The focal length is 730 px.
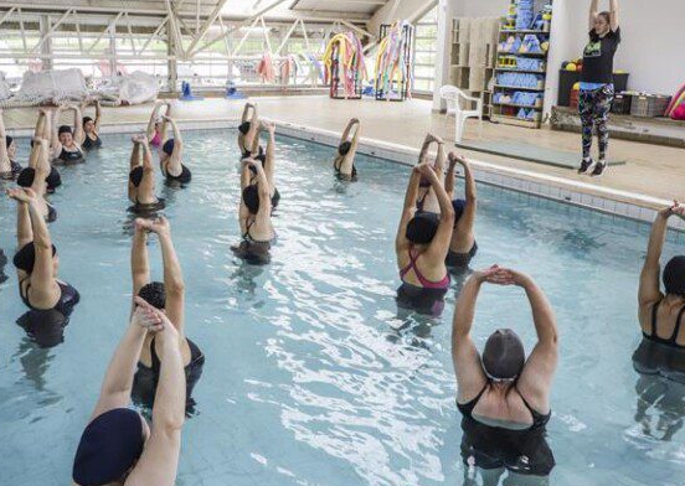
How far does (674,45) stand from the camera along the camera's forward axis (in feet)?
41.7

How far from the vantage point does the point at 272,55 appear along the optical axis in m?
23.5

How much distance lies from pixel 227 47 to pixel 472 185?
61.5ft

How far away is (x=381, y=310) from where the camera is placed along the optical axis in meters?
5.47

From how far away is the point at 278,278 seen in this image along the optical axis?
6079mm

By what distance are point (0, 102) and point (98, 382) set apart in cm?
1379

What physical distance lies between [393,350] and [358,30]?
2095cm

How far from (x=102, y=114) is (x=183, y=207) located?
7741 millimetres

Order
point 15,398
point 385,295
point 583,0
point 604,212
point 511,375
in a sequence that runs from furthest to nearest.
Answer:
1. point 583,0
2. point 604,212
3. point 385,295
4. point 15,398
5. point 511,375

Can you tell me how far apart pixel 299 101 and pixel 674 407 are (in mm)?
16468

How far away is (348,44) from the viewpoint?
65.4 ft

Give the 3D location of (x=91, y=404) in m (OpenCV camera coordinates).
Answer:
(-1.39, 0.90, 4.01)

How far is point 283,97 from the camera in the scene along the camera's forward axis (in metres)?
20.9

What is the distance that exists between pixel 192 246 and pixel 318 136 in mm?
6314

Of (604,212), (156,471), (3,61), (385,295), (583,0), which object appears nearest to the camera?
(156,471)

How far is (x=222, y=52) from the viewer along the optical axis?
23.4 metres

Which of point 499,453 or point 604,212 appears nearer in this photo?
point 499,453

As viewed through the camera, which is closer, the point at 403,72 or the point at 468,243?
the point at 468,243

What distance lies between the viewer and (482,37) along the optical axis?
51.7 feet

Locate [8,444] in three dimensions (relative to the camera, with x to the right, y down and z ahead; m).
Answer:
(-1.67, 1.01, 3.59)

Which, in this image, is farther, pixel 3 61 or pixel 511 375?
pixel 3 61

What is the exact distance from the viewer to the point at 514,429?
3.20 meters

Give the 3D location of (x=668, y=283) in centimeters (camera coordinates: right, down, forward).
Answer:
(183, 23, 420)
